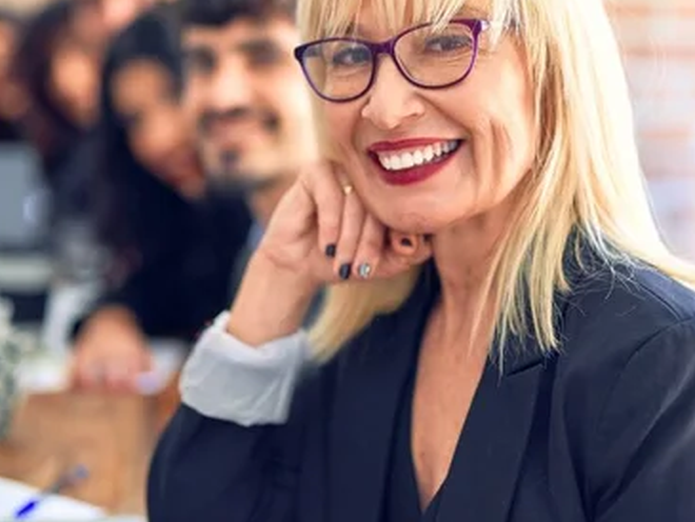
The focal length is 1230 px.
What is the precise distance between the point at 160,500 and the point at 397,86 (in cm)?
48

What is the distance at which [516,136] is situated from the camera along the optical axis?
1.07m

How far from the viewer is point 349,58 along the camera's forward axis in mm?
1110

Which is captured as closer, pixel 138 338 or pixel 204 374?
pixel 204 374

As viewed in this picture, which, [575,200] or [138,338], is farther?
[138,338]

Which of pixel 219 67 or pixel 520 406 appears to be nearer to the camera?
pixel 520 406

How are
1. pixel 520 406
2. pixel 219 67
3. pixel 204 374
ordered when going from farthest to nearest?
1. pixel 219 67
2. pixel 204 374
3. pixel 520 406

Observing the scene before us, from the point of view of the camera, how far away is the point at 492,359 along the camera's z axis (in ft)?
3.57

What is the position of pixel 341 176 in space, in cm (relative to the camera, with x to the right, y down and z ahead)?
(-1, -9, 127)

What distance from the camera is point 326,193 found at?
1.24 m

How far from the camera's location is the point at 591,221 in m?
1.08

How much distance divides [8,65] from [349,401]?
2.48 meters

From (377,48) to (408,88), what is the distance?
44 millimetres

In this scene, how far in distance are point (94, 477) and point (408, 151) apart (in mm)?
589

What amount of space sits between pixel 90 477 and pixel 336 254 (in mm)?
430

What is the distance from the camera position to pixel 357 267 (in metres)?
1.22

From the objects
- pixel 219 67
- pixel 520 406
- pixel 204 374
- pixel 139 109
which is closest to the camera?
pixel 520 406

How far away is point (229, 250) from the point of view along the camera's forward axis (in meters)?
2.28

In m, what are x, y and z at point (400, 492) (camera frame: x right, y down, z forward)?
(0.05, 0.22, 1.19)

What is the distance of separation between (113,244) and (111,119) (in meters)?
0.24

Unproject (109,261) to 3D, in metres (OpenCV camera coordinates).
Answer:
(-0.46, 0.00, 2.39)

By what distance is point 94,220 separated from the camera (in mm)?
2480

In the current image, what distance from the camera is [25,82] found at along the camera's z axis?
10.6 ft
